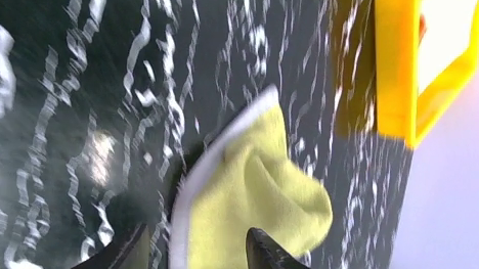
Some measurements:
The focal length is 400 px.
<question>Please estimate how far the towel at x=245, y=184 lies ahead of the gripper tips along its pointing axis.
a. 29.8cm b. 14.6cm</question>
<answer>b</answer>
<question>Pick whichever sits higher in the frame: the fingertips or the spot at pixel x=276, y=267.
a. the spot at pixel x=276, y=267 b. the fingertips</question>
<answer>b</answer>
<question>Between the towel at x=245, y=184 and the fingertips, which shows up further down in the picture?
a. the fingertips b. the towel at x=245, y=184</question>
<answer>a</answer>
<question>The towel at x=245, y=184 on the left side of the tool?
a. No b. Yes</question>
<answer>a</answer>
